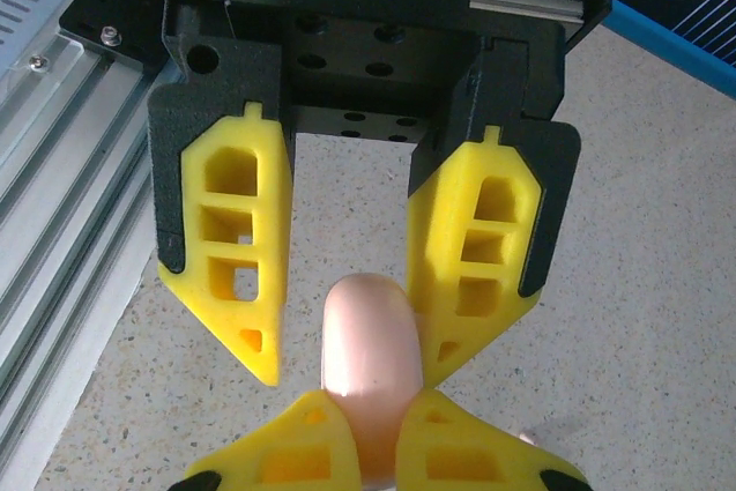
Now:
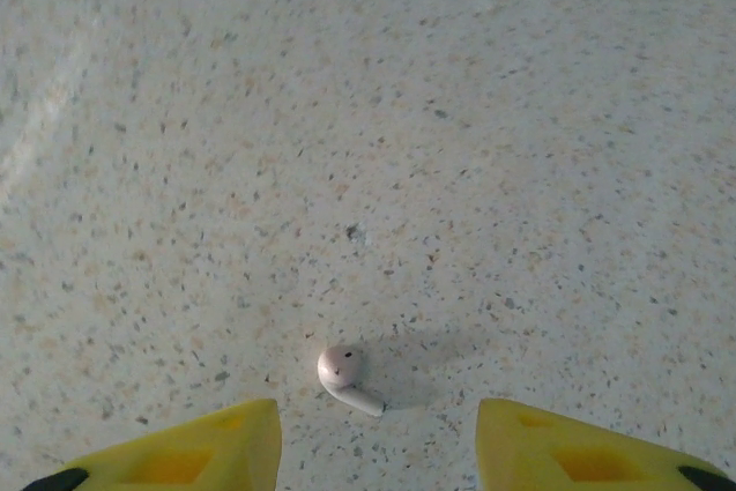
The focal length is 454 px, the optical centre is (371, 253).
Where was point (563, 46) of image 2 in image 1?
[586, 261]
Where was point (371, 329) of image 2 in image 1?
[535, 421]
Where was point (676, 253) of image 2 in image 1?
[660, 362]
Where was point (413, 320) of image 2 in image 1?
[552, 413]
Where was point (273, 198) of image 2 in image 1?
[481, 358]
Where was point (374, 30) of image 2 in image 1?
hidden
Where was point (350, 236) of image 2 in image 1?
[517, 373]
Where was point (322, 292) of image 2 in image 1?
[511, 404]
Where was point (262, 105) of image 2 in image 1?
hidden
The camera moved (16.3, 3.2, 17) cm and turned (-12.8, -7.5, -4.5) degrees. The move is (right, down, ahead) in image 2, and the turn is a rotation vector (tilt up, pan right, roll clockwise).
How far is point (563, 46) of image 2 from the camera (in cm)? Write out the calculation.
Match in image 1: (586, 261)
Lens distortion: small
Without the rotation = (586, 261) rotated by (12.8, 7.5, 4.5) degrees = (672, 176)
Shift in y = 176 - 46 = 130 px
Pixels from centre = 176 - 253 = -77 px
Depth = (focal length * move down - pixels from centre * move ahead) / shift = (454 * 3.2 - (-77) * 17) / 130 = (1452.8 - (-1309)) / 130 = 2761.8 / 130 = 21.2 cm
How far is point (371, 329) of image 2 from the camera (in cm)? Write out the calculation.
Match in image 1: (535, 421)
Lens distortion: small
Without the rotation = (535, 421) rotated by (12.8, 7.5, 4.5) degrees = (584, 333)
Shift in x = 584 - 371 = 213 px
Pixels from centre = 584 - 371 = 213 px
Depth = (focal length * move right - pixels from centre * move ahead) / shift = (454 * 16.3 - 213 * 17) / 213 = (7400.2 - 3621) / 213 = 3779.2 / 213 = 17.7 cm
